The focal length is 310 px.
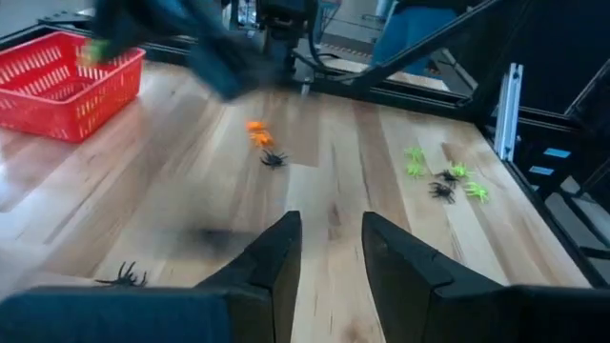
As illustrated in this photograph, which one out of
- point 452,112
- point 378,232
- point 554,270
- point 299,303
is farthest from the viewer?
point 452,112

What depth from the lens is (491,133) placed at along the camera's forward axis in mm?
524

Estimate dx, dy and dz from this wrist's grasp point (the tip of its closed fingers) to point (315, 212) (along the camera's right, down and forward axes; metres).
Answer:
(-0.002, 0.021, 0.204)

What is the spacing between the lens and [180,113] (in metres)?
0.40

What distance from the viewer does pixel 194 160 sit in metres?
0.34

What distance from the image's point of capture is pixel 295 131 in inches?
16.56

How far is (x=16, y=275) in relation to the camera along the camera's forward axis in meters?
0.21

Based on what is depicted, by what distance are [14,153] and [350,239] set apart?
0.34 meters

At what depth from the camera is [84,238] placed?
24.4 centimetres

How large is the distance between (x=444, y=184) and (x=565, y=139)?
0.34m

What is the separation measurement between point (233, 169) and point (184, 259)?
121mm

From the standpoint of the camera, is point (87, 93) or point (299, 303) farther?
point (87, 93)

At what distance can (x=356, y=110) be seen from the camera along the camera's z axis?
50.5 centimetres

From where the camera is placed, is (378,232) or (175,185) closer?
(378,232)

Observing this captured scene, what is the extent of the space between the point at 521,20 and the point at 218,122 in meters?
0.46

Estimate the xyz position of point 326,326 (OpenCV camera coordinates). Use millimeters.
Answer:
(14, 113, 229)

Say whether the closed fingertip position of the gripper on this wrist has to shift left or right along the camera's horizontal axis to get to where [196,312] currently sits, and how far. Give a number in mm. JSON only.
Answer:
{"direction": "left", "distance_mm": 22}

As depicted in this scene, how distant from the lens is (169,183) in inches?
12.09

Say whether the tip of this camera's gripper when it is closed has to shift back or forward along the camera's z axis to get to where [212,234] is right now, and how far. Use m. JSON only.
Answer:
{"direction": "forward", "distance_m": 0.161}

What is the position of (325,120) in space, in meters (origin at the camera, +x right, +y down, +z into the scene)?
(0.027, -0.079, 0.460)

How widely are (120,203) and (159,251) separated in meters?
0.07

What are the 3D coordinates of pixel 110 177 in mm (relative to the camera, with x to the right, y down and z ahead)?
(-191, 4, 298)

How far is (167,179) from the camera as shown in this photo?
31.0 centimetres

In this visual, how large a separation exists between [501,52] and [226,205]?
47.5 centimetres

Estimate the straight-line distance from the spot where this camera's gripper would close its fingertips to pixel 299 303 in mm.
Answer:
153

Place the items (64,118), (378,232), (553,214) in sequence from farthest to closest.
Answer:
(553,214), (64,118), (378,232)
